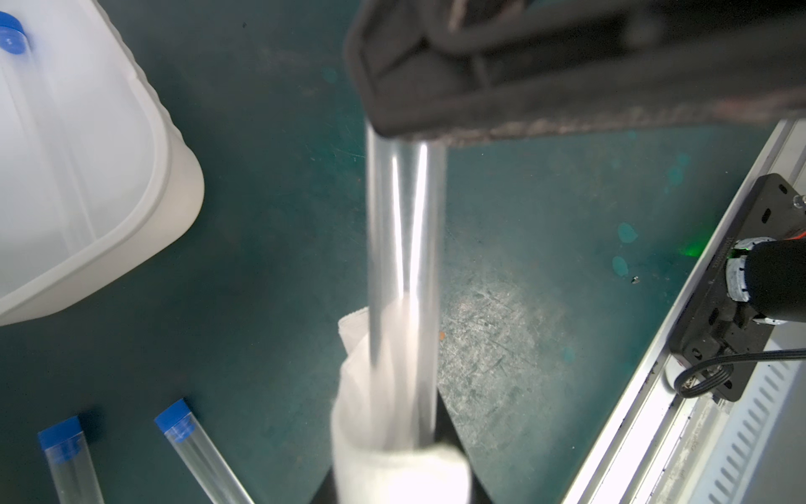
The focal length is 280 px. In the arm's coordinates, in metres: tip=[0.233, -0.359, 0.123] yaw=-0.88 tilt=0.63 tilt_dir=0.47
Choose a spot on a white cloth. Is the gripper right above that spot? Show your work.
White cloth: at (365, 487)
Spot straight below the gripper: (374, 340)
Gap right in the picture ~ -0.012 m
Gap up in the picture ~ -0.004 m
Picture right, in the arm's axes = (cos(yaw), sin(yaw)) = (cos(-0.88), sin(-0.88)) = (0.637, -0.771)
Picture up, in the arm's axes = (-sin(yaw), cos(yaw)) = (0.771, 0.637)
Move = gap right * picture right + gap up * picture up = -0.012 * (0.637, -0.771) + (-0.004) * (0.771, 0.637) = (-0.011, 0.007) m
Target = tip + move = (0.233, -0.359) + (-0.011, 0.007) = (0.222, -0.352) m
Length of the move = sqrt((-0.011)**2 + 0.007**2) = 0.013 m
Lined up (within 0.02 m)? 0.013 < 0.02, so yes
